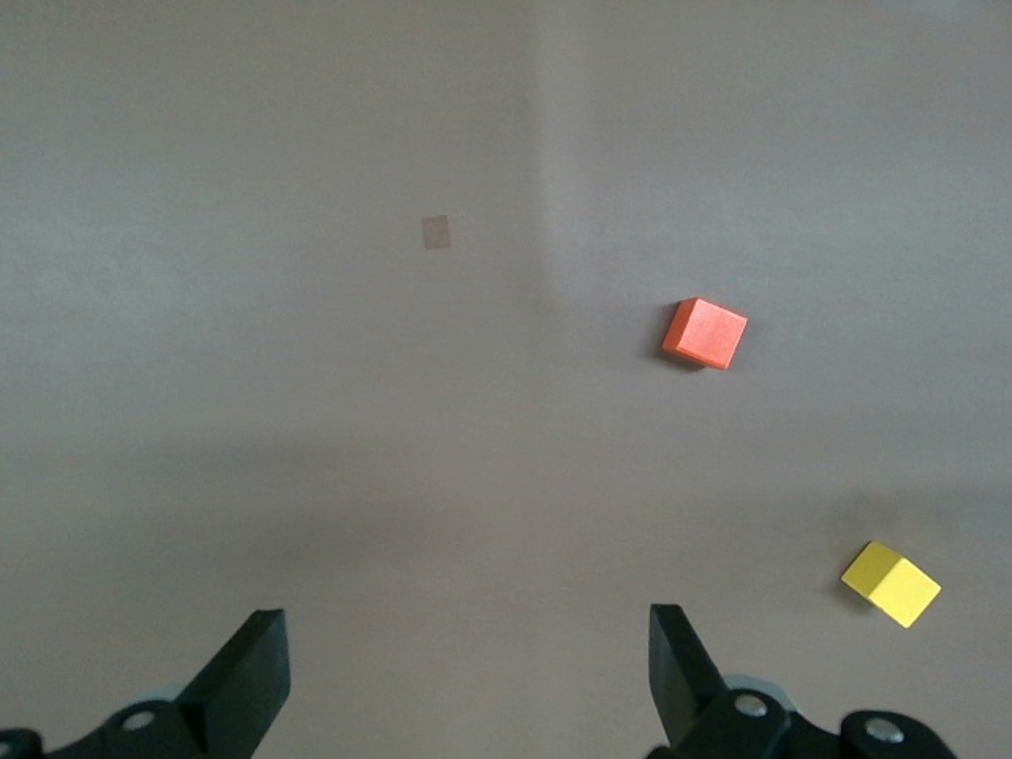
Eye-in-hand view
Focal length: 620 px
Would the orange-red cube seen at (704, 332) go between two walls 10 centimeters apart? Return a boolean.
true
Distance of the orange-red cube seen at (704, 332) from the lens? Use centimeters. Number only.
52.8
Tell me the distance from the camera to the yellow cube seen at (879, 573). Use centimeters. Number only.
56.7
